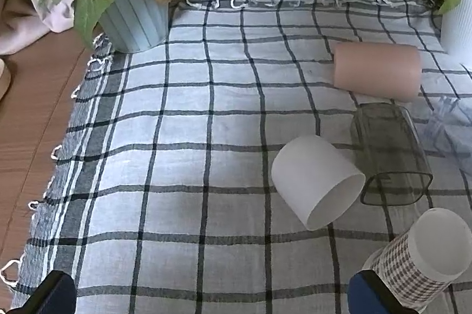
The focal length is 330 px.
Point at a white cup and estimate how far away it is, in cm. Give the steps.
Location: (319, 184)
Opposite edges: (287, 205), (339, 153)
Apparent size = √((339 - 287)² + (205 - 153)²) = 74 px
Actual size ≈ 6.2 cm
Depth = focal length · actual size / apparent size = 330 · 6.2 / 74 = 27.6 cm
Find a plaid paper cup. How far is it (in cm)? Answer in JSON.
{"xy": [424, 259], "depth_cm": 17.9}
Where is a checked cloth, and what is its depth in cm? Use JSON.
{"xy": [214, 308], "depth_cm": 26.7}
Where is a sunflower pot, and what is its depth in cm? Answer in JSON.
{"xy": [132, 22], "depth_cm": 43.9}
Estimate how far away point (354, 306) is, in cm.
10.1
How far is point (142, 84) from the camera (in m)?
0.44
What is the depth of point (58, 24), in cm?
58.1
